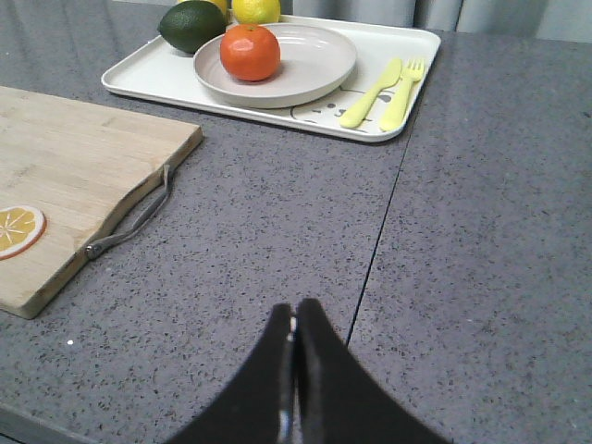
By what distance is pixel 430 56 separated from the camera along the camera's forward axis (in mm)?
576

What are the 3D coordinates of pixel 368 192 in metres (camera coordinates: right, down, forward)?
(0.067, -0.016, 0.407)

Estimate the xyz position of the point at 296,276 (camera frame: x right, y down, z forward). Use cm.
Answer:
(0.2, 4.9, 34.3)

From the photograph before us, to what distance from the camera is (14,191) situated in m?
0.408

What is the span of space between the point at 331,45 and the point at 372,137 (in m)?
0.202

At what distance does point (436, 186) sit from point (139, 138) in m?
0.291

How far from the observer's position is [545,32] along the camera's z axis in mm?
640

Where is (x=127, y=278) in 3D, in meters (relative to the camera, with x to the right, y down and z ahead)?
(-0.127, 0.052, 0.349)

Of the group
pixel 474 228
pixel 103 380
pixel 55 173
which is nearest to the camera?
pixel 103 380

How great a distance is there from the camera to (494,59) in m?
0.581

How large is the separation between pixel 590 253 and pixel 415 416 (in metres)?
0.194

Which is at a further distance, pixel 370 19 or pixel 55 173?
pixel 370 19

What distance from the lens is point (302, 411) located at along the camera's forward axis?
0.309ft

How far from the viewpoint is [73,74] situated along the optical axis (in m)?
0.600

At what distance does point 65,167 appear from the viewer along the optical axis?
1.405ft

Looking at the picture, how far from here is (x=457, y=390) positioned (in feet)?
0.903

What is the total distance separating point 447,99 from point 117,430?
1.477ft

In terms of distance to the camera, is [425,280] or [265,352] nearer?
[265,352]

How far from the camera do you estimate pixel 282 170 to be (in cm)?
43.6

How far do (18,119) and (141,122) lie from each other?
138 mm

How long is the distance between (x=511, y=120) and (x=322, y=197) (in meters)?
0.231

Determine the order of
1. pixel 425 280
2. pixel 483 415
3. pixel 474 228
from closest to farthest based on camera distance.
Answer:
pixel 483 415 → pixel 425 280 → pixel 474 228

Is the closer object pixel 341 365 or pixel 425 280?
pixel 341 365
